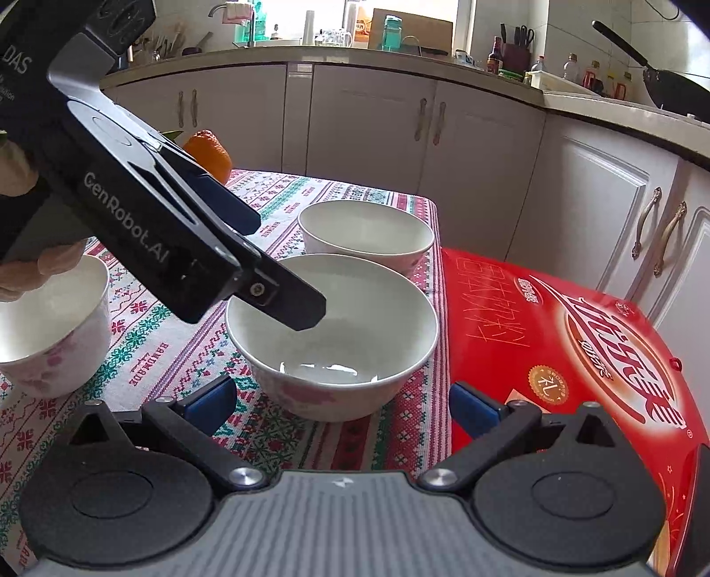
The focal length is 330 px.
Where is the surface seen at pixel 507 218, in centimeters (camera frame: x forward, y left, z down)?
(104.7, -58.1, -30.7)

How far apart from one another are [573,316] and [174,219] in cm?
37.6

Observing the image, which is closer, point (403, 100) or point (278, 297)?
point (278, 297)

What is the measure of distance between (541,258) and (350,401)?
3.092ft

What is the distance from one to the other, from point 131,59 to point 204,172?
1458mm

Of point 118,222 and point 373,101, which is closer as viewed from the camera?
point 118,222

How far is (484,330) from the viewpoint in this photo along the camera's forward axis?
0.887 ft

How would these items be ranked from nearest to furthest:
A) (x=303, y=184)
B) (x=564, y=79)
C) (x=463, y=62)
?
1. (x=303, y=184)
2. (x=564, y=79)
3. (x=463, y=62)

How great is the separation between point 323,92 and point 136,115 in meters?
0.765

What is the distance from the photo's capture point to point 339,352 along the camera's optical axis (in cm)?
21.0

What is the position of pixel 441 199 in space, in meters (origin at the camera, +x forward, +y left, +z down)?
(1.056, -0.332, -0.361)

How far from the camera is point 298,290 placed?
0.125 meters

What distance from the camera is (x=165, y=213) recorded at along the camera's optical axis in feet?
0.232

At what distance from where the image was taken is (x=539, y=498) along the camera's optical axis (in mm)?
43

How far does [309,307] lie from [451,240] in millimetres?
1113

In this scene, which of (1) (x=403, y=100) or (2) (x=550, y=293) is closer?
(2) (x=550, y=293)

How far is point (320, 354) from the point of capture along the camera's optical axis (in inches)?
8.25

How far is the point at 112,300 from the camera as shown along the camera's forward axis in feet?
0.767

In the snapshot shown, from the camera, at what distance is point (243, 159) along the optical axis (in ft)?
3.486

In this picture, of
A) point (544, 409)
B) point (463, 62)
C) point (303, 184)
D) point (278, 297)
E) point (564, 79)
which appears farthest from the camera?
point (463, 62)

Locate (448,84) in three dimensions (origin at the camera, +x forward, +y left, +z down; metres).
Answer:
(0.818, -0.320, -0.677)

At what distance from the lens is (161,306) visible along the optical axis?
0.237 metres

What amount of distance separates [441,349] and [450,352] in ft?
0.059
